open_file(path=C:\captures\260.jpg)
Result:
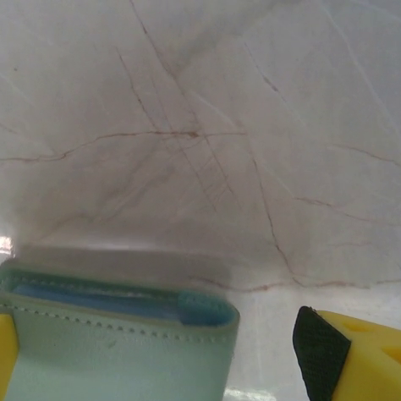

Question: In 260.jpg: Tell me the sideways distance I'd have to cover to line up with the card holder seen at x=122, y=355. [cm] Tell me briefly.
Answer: Looks like 1.0 centimeters left.

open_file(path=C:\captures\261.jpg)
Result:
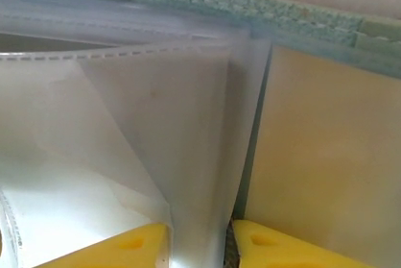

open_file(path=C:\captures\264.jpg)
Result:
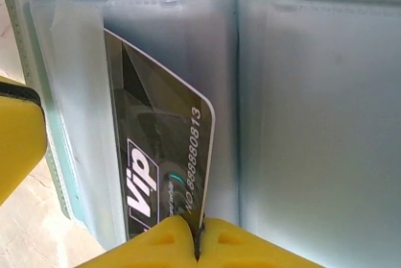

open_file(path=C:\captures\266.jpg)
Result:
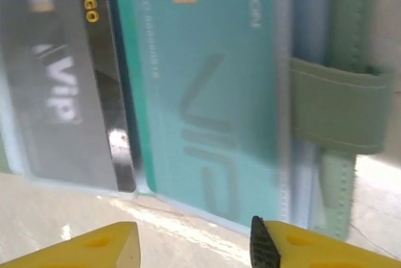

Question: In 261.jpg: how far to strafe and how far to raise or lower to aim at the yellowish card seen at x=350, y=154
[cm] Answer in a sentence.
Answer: Adjust 2.9 centimeters right and 3.1 centimeters up.

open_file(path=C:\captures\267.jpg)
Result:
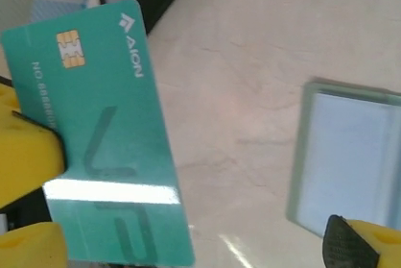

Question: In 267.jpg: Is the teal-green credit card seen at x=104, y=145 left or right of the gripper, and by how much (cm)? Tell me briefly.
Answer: Something like 2.9 centimeters left.

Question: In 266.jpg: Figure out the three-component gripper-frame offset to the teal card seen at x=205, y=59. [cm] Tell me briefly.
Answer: 0.3 centimeters right, 3.5 centimeters up and 3.5 centimeters forward.

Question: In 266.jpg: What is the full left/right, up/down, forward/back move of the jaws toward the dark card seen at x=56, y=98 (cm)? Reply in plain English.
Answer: 5.4 centimeters left, 0.8 centimeters up and 6.3 centimeters forward, relative to the hand.

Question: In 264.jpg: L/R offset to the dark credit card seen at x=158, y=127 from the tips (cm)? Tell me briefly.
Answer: About 1.0 centimeters left.

